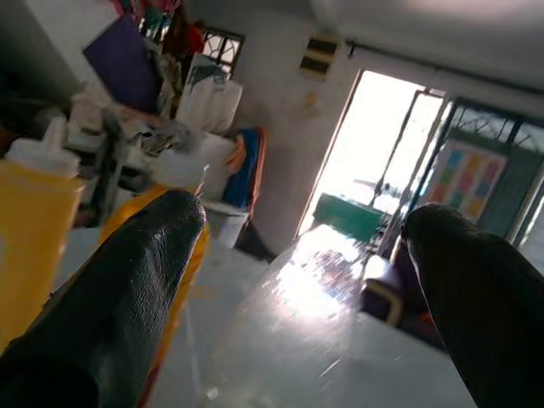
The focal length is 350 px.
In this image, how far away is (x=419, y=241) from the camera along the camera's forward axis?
0.092m

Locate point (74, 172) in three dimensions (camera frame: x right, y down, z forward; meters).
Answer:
(-0.122, -0.016, 0.213)

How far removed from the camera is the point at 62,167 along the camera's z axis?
20.6 centimetres

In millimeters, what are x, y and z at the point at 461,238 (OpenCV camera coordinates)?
(43, 9, 78)

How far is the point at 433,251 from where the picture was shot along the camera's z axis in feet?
0.277

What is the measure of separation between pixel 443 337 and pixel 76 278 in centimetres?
8.0

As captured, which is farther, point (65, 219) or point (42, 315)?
point (65, 219)

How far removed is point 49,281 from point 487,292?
24.6cm

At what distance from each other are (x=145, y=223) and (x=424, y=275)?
70mm

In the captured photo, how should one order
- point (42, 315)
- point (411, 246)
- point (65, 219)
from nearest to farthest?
point (42, 315) → point (411, 246) → point (65, 219)

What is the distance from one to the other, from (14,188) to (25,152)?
0.072ft

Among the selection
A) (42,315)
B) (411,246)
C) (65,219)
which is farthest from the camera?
(65,219)

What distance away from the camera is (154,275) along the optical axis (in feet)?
0.226

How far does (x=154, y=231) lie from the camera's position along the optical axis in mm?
72

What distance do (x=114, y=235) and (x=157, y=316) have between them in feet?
0.062

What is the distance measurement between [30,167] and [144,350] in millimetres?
185

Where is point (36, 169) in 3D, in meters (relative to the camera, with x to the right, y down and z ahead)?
(-0.138, -0.017, 0.201)

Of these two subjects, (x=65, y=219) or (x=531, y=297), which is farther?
(x=65, y=219)

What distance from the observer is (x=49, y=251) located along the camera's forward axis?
0.702 ft

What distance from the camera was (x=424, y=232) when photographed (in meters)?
0.091

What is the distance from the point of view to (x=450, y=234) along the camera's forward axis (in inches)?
3.23

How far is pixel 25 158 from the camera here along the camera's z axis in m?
0.201
